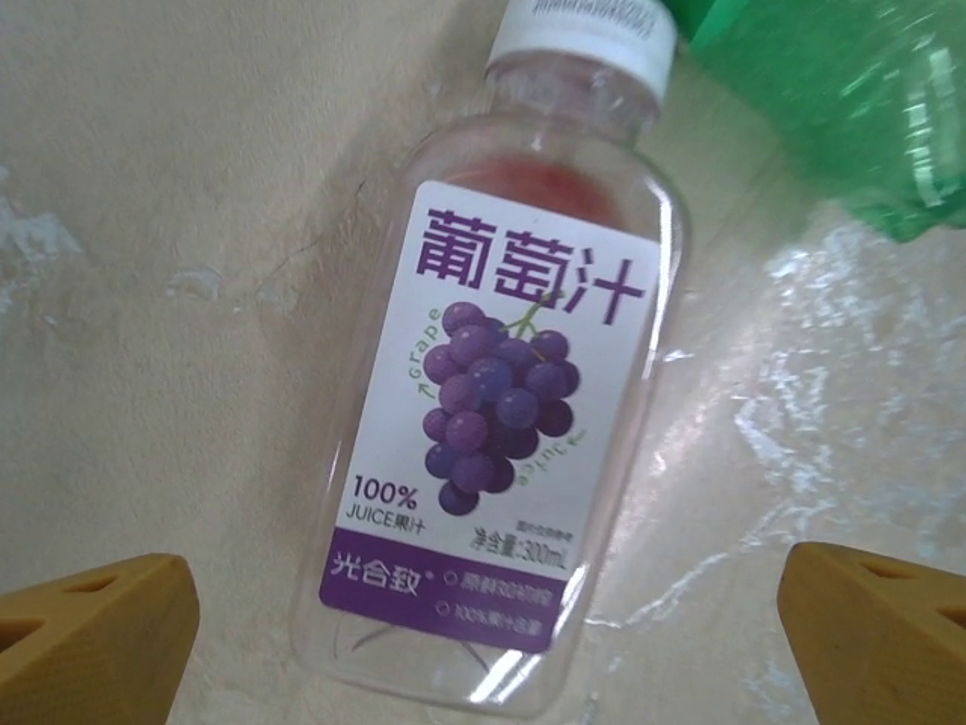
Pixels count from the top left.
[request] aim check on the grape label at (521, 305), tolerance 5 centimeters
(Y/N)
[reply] Y.
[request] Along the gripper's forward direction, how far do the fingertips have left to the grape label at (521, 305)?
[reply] 0.044 meters along the approach axis.
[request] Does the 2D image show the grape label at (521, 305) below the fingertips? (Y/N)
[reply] N.
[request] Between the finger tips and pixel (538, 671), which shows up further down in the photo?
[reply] In the photo, pixel (538, 671) appears further down.
